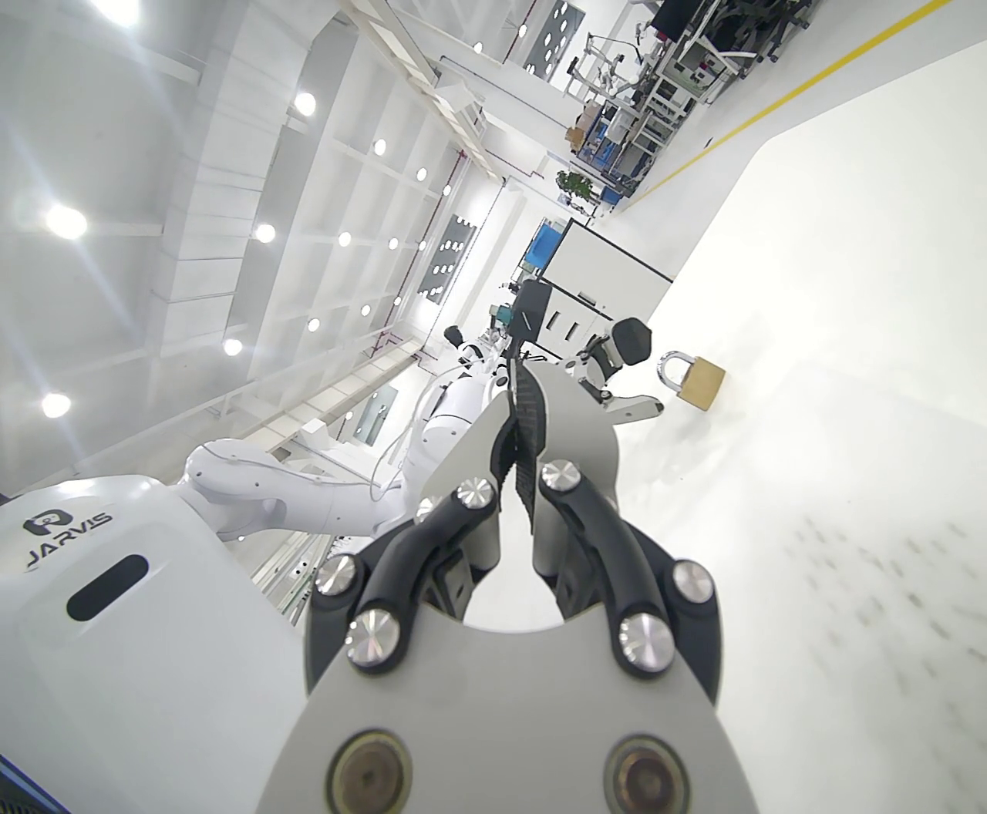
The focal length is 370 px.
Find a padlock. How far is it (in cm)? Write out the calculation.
Position in the image: (700, 382)
Edge pixels: (678, 395), (697, 357)
Apparent size = sqrt((697 - 678)^2 + (395 - 357)^2) = 42 px
Real size: about 4.2 cm
Depth = focal length * real size / apparent size = 370 * 4.2 / 42 = 37.0 cm
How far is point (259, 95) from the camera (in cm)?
266.7
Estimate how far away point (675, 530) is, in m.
0.30
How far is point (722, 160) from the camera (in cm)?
295.8
